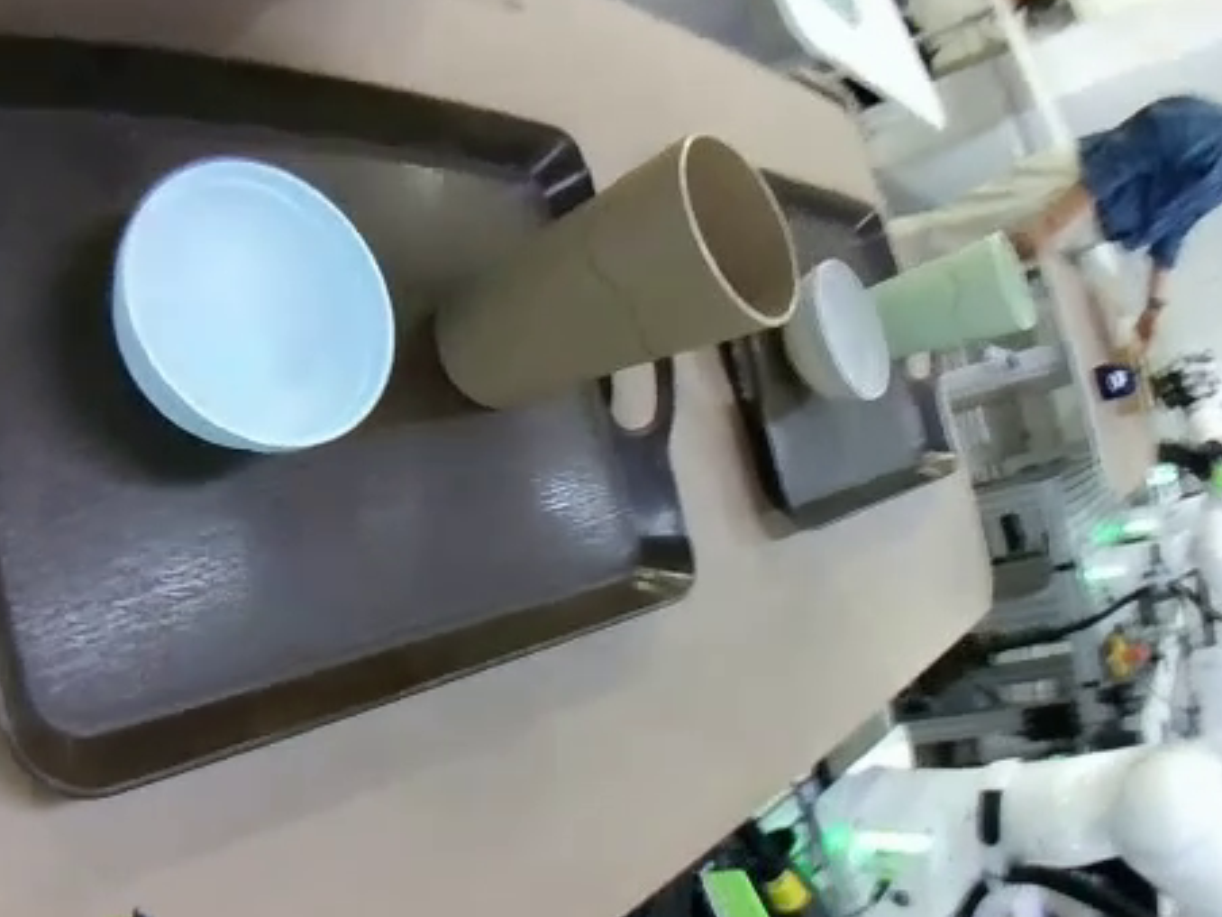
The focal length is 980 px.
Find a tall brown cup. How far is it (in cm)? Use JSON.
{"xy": [609, 282], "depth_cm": 38.4}
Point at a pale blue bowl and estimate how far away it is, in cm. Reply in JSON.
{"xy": [252, 304], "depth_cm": 36.5}
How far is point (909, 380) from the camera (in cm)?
93.0
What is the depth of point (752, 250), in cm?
42.1
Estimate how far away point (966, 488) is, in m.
1.017
